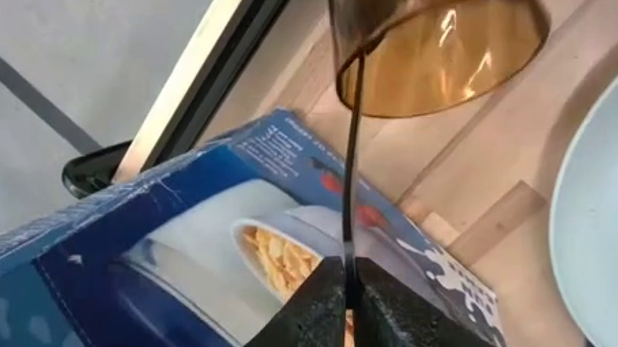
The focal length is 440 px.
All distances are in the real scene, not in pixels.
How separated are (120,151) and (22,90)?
130.2 cm

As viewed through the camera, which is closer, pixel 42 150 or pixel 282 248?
pixel 282 248

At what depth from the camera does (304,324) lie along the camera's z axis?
0.07 meters

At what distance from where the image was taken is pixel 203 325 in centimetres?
13.2

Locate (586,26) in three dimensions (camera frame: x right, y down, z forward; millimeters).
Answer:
(151, -80, 244)

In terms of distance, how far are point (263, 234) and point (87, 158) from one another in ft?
0.79

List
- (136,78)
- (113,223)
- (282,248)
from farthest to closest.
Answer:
(136,78), (282,248), (113,223)

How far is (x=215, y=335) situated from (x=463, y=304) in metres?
0.16

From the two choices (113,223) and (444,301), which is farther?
(444,301)

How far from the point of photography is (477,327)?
23.1 cm

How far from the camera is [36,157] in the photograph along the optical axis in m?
1.46

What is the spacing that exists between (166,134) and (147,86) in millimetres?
1051

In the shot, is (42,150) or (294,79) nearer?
(294,79)

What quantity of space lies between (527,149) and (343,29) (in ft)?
0.51

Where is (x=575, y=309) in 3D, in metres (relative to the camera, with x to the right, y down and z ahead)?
(0.164, 0.084, 0.266)

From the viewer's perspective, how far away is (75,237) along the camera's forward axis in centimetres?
13.0

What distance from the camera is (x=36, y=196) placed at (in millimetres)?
1510

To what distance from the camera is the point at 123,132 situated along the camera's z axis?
1344 millimetres

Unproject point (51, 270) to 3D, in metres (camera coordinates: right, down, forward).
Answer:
(-0.070, 0.026, 0.118)

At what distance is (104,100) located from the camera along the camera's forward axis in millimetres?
1332

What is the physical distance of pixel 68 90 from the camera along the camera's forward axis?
1.35m

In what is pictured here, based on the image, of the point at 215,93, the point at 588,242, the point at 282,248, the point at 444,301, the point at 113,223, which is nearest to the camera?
the point at 113,223

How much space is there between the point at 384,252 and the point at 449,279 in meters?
0.06
